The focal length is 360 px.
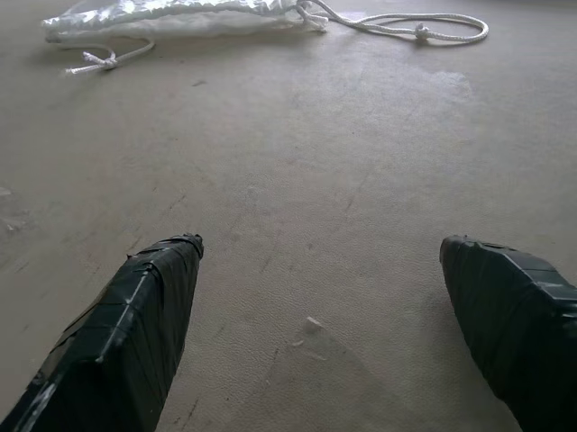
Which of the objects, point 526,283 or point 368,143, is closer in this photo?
point 526,283

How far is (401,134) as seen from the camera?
0.156 m

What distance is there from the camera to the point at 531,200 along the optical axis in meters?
0.123

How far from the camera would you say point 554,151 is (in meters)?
0.141

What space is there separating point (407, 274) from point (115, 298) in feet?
0.263

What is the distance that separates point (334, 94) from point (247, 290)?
0.119 meters

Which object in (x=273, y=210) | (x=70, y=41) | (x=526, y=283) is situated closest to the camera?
(x=526, y=283)

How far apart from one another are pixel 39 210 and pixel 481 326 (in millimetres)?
157

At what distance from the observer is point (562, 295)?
0.061 m

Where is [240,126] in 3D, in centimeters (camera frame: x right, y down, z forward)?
(-2.1, -4.3, 17.0)

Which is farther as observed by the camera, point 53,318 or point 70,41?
point 70,41

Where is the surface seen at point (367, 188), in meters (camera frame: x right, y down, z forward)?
(0.031, -0.010, 0.134)

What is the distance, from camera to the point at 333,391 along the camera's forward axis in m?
0.085

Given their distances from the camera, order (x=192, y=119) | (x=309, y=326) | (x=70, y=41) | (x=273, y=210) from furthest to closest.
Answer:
(x=70, y=41) > (x=192, y=119) > (x=273, y=210) > (x=309, y=326)

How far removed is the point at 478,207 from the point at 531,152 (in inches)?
1.69

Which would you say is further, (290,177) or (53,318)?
(290,177)

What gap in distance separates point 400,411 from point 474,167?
98mm

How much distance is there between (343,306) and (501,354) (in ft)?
0.133

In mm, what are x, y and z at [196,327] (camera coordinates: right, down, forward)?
(-25, 32, 100)

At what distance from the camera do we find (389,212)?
0.409 feet

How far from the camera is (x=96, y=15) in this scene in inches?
9.61

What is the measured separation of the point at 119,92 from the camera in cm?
20.4

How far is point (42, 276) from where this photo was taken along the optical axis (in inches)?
4.59
